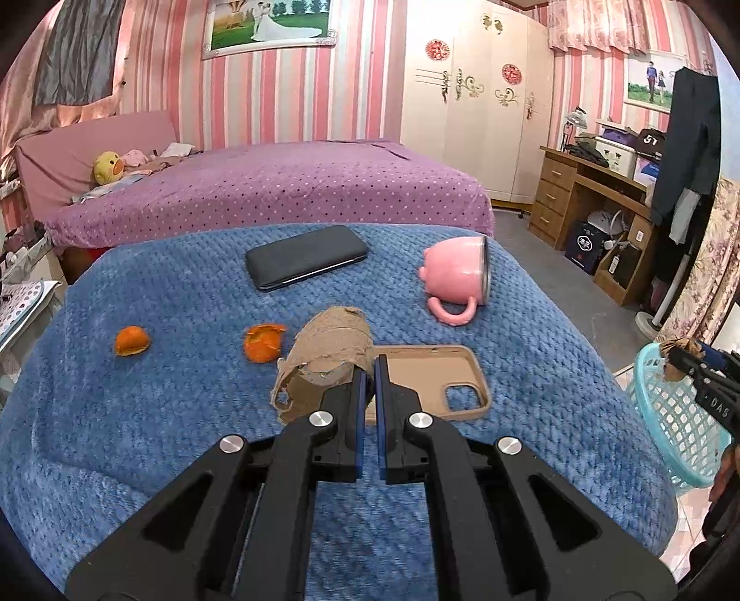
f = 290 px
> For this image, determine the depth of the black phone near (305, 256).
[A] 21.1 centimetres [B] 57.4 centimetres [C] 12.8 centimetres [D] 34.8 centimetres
[D]
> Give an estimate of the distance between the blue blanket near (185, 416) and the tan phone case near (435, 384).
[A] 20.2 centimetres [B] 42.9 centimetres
[A]
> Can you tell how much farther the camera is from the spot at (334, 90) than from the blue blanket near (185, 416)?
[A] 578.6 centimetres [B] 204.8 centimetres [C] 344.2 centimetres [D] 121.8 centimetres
[B]
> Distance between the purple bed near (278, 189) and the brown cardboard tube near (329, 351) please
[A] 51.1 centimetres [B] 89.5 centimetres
[B]
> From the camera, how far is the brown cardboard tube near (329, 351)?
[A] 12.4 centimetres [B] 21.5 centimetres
[A]
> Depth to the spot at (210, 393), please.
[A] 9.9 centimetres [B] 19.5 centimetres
[B]
